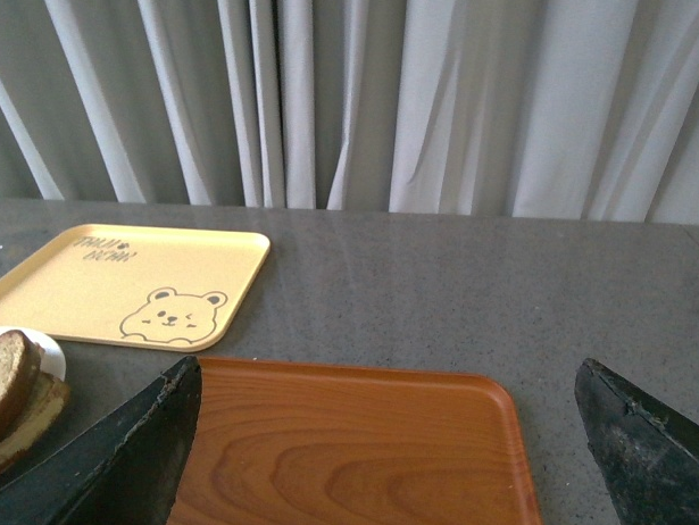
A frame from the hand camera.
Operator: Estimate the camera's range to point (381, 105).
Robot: 24.4 inches
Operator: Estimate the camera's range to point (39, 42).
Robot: 25.7 inches
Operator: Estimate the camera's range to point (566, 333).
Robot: 18.0 inches
